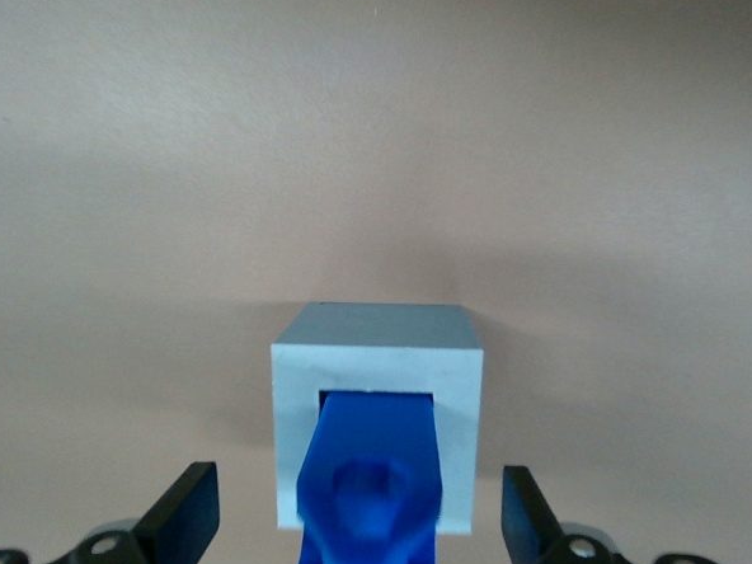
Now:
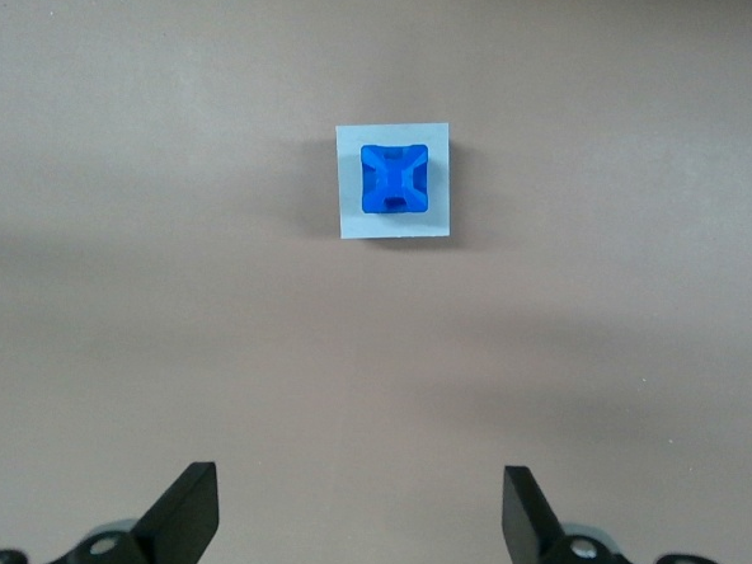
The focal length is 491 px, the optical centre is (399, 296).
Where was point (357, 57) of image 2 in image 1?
[334, 175]
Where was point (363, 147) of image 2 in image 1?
[323, 395]
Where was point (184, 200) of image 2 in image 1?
[50, 379]
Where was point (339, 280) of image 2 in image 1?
hidden
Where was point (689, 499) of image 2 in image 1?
out of view
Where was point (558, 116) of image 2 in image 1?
[661, 287]
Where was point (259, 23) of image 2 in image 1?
[171, 110]
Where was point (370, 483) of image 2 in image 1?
out of view
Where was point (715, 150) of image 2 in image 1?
out of view
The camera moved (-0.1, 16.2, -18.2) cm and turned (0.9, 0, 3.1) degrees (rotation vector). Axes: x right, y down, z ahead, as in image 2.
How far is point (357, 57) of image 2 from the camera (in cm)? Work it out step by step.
In image 1: (334, 175)
Lens distortion: small
Corrected for the turn = (334, 175) rotated by (-0.9, 0, -3.1) degrees = (328, 187)
Shift in y = 187 - 57 = 130 px
Pixels from centre = 187 - 296 = -109 px
Depth = (focal length * move down - pixels from centre * move ahead) / shift = (491 * 16.2 - (-109) * (-18.2)) / 130 = (7954.2 - 1983.8) / 130 = 5970.4 / 130 = 45.9 cm
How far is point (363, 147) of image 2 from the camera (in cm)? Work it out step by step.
In image 1: (323, 395)
Lens distortion: small
Corrected for the turn = (323, 395) rotated by (-0.9, 0, -3.1) degrees = (328, 407)
Shift in y = 407 - 147 = 260 px
Pixels from centre = 407 - 296 = 111 px
Depth = (focal length * move down - pixels from centre * move ahead) / shift = (491 * 16.2 - 111 * (-18.2)) / 260 = (7954.2 - (-2020.2)) / 260 = 9974.4 / 260 = 38.4 cm
